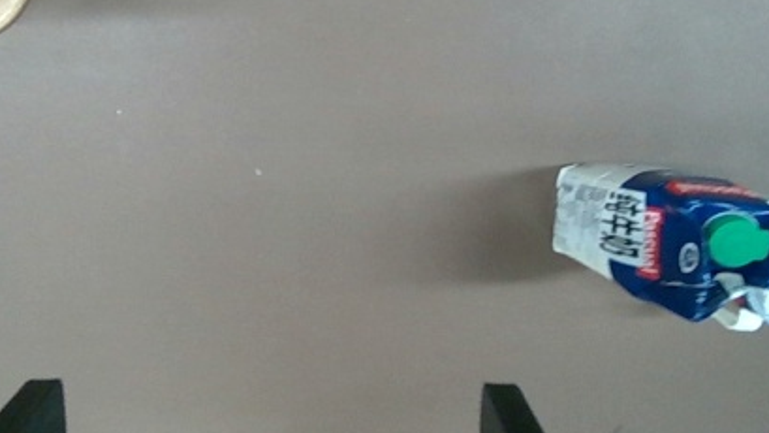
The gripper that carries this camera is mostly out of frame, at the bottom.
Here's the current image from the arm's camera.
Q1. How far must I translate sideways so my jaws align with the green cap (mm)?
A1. 255 right

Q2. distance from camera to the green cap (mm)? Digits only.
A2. 425

